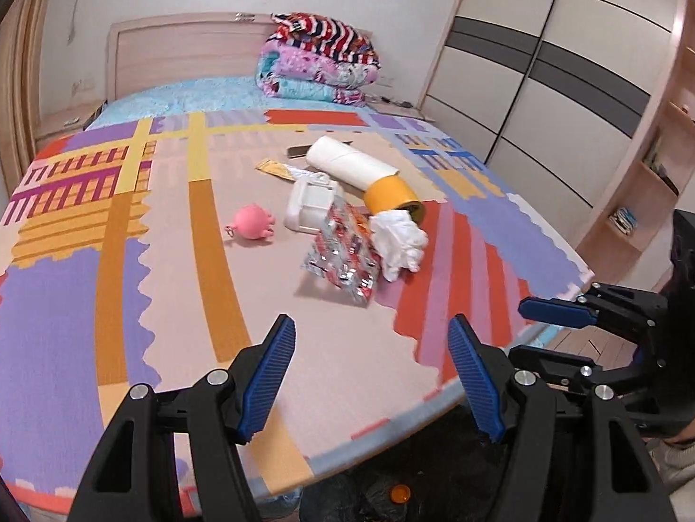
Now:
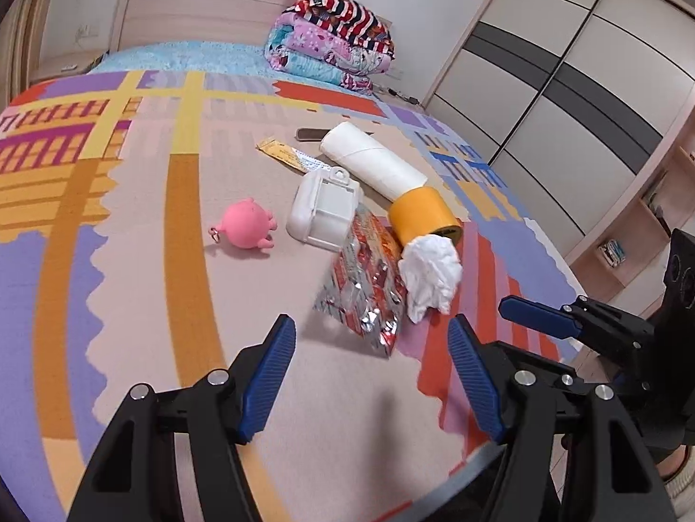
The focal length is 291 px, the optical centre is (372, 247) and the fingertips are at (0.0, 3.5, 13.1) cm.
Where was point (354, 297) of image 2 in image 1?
[332, 260]
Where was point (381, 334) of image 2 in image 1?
[358, 288]
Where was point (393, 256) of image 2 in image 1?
[367, 232]
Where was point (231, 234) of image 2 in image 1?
[241, 230]
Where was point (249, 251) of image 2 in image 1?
[257, 240]
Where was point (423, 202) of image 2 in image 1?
[389, 187]
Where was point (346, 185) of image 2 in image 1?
[326, 185]
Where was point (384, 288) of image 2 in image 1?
[359, 255]
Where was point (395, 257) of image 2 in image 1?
[368, 232]
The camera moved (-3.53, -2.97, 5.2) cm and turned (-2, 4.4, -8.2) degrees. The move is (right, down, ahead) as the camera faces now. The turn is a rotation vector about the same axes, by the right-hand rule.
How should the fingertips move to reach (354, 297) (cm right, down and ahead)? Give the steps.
Match in image 1: (332, 260)
Lens distortion: small
Without the rotation = (332, 260) rotated by (2, -4.4, 8.2) degrees = (308, 242)
Disparity in y = 242 − 297 = -55 px
Pixels from centre = 242 − 247 = -5 px
Depth = (focal length × move down − pixels from centre × move ahead) ÷ disparity = (291 × (-2.97) − (-5) × 5.2) ÷ (-55) = (-864.27 − (-26)) ÷ (-55) = -838.27 ÷ (-55) = 15.2 cm
Right of the camera = (x − centre x) × depth ÷ focal length = (354 − 372) × 15.2 ÷ 291 = -0.9 cm
Down from the camera = (y − centre y) × depth ÷ focal length = (297 − 247) × 15.2 ÷ 291 = 2.6 cm
Offset = (right, down, depth) − fingertips = (-0.9, 2.6, 15.2) − (0.0, 3.5, 13.1) = (-0.9, -0.9, 2.1) cm
Between the fingers? no
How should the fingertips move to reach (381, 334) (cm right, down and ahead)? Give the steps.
Match in image 1: (358, 288)
Lens distortion: small
Without the rotation = (358, 288) rotated by (2, -4.4, 8.2) degrees = (331, 274)
Disparity in y = 274 − 334 = -60 px
Pixels from centre = 274 − 247 = 27 px
Depth = (focal length × move down − pixels from centre × move ahead) ÷ disparity = (291 × (-2.97) − 27 × 5.2) ÷ (-60) = (-864.27 − 140.4) ÷ (-60) = -1004.67 ÷ (-60) = 16.7 cm
Right of the camera ≈ 0.5 cm
Down from the camera ≈ 5.2 cm
Offset = (right, down, depth) − fingertips = (0.5, 5.2, 16.7) − (0.0, 3.5, 13.1) = (0.5, 1.7, 3.6) cm
Between the fingers? no
